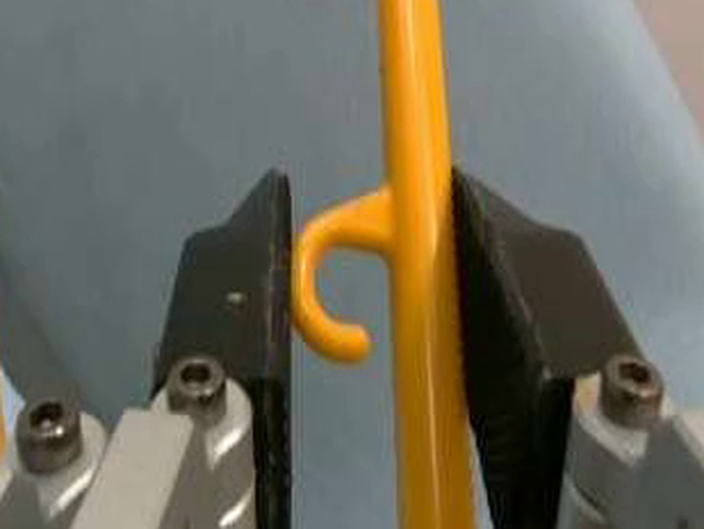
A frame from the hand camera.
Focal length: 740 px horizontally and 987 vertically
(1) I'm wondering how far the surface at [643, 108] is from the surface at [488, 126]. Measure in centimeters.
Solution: 8.6 cm.
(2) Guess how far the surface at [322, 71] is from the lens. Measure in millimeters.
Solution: 422 mm.
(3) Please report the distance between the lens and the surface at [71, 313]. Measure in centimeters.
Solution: 46.1 cm.
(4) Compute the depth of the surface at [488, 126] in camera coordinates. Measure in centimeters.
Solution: 42.0 cm.
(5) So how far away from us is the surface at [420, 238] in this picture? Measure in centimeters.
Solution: 13.0 cm.
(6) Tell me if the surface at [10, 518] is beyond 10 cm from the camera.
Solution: No.
